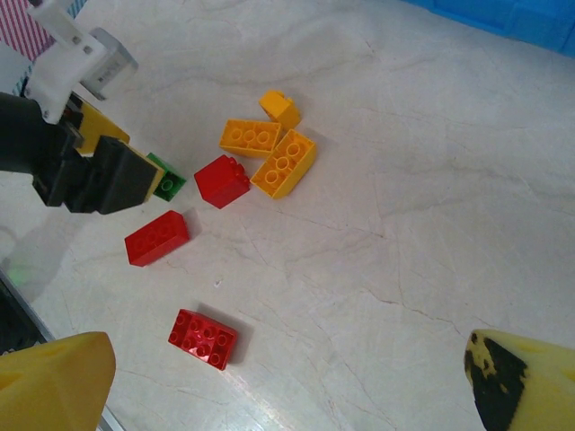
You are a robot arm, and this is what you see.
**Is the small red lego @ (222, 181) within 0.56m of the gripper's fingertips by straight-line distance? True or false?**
true

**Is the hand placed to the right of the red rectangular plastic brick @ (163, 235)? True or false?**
true

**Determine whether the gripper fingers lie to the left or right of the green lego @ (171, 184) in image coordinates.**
right

